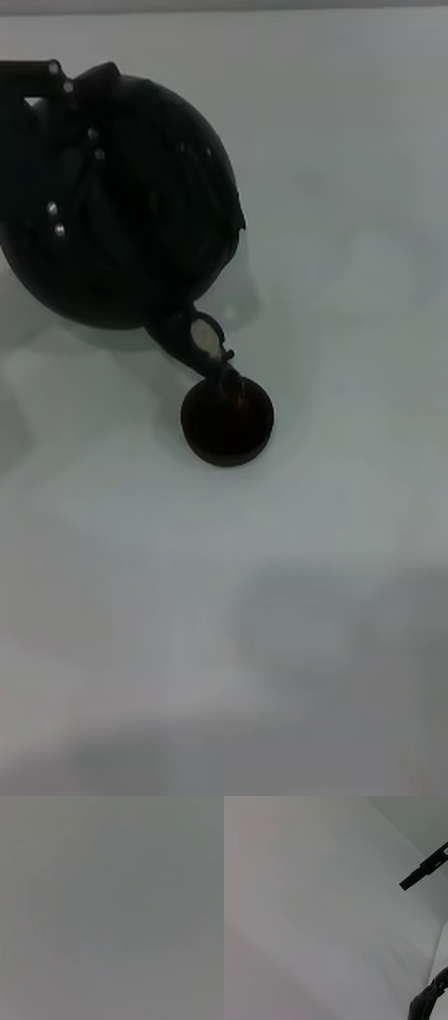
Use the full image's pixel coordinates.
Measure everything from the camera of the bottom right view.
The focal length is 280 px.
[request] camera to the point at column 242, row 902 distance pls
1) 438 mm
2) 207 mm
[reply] 1
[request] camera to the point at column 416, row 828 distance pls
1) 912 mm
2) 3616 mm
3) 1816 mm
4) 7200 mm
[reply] 1
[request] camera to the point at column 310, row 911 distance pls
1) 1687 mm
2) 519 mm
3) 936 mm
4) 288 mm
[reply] 2
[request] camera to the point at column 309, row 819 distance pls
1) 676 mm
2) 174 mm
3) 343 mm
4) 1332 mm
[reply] 1
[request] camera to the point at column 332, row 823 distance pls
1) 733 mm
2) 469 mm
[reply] 1
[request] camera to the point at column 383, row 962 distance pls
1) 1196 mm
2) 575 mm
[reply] 2
